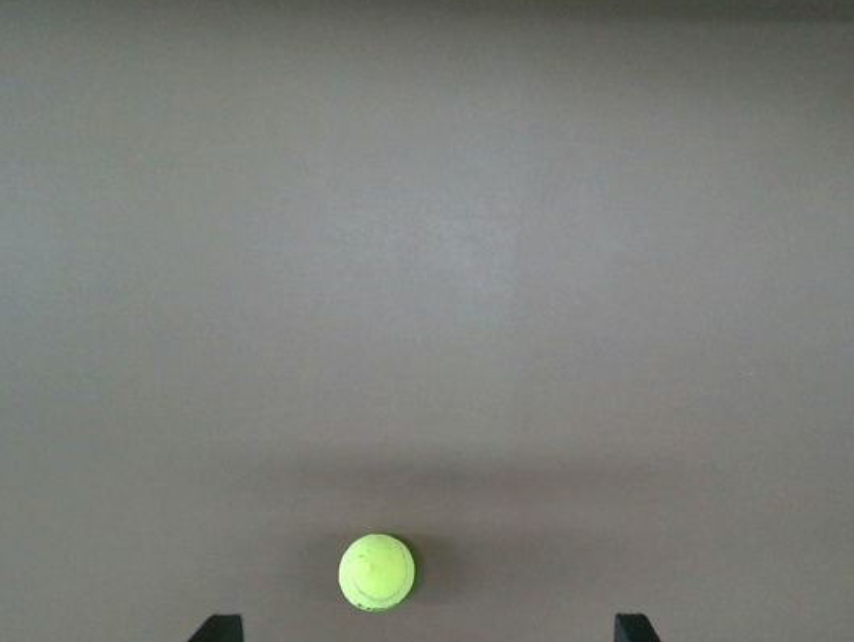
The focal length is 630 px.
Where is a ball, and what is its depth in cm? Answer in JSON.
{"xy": [377, 572], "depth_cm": 53.1}
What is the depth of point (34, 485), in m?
0.578
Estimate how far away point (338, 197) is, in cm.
55.9
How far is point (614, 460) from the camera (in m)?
0.580
